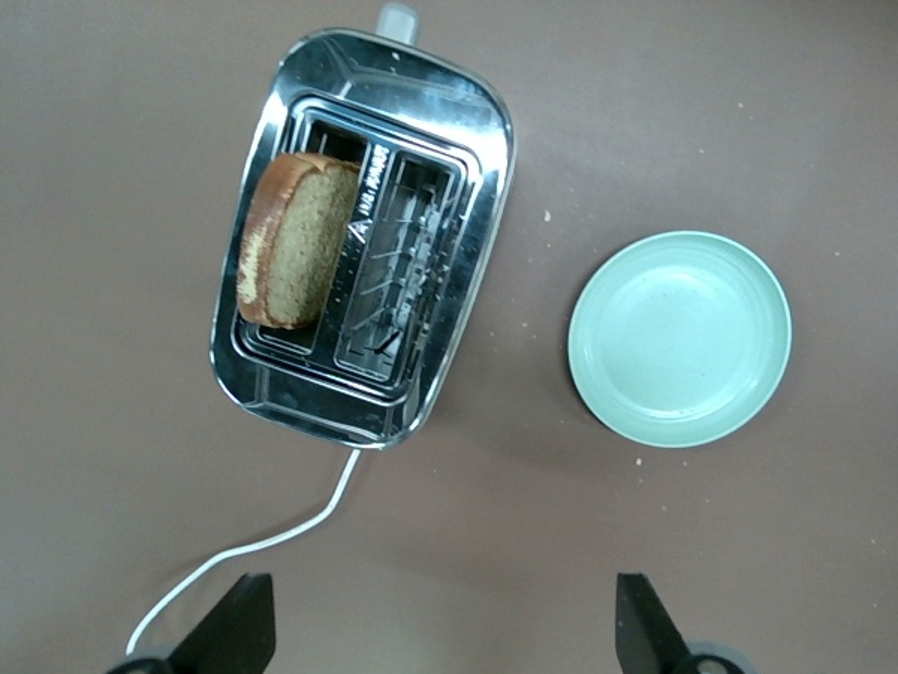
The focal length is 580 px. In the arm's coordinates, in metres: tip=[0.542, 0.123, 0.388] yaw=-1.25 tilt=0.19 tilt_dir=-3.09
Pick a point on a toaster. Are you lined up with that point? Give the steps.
Toaster: at (449, 225)
Where the gripper would land: (493, 320)
Gap right in the image ~ -0.019 m
Gap up in the image ~ 0.093 m
Image right, in the arm's axes = (cos(yaw), sin(yaw)) = (cos(-1.25), sin(-1.25)) = (0.315, -0.949)
Image up, in the arm's axes = (-sin(yaw), cos(yaw)) = (0.949, 0.315)
Move = gap right * image right + gap up * image up = -0.019 * (0.315, -0.949) + 0.093 * (0.949, 0.315) = (0.082, 0.047) m
Goal = tip + move = (0.542, 0.123) + (0.082, 0.047) = (0.624, 0.170) m
Distance to move = sqrt(0.082**2 + 0.047**2) = 0.095 m
Lined up (within 0.02 m)? 0.095 >= 0.02, so no
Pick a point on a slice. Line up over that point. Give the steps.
Slice: at (295, 241)
Where the gripper would land: (493, 320)
Gap right in the image ~ -0.105 m
Gap up in the image ~ 0.087 m
Image right, in the arm's axes = (cos(yaw), sin(yaw)) = (cos(-1.25), sin(-1.25)) = (0.315, -0.949)
Image up, in the arm's axes = (-sin(yaw), cos(yaw)) = (0.949, 0.315)
Move = gap right * image right + gap up * image up = -0.105 * (0.315, -0.949) + 0.087 * (0.949, 0.315) = (0.049, 0.127) m
Goal = tip + move = (0.542, 0.123) + (0.049, 0.127) = (0.591, 0.250) m
Distance to move = sqrt(0.049**2 + 0.127**2) = 0.136 m
Lined up before the move (within 0.02 m)? 0.136 >= 0.02, so no
